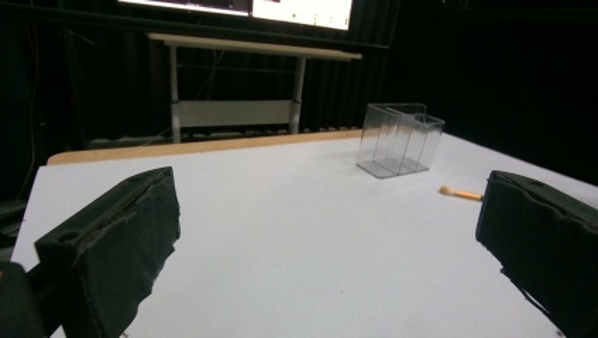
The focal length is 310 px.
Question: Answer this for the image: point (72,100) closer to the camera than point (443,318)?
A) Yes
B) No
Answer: B

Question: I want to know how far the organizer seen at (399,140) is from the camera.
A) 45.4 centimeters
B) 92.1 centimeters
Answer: A

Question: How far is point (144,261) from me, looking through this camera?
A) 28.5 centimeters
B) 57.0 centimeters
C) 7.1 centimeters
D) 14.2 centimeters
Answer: C

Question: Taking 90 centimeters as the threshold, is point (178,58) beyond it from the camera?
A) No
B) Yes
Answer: B

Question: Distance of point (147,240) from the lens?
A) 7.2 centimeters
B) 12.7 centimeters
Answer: A

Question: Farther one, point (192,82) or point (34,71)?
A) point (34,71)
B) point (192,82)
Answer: B

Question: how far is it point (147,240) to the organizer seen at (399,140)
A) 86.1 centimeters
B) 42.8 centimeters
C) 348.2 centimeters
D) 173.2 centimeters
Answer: B

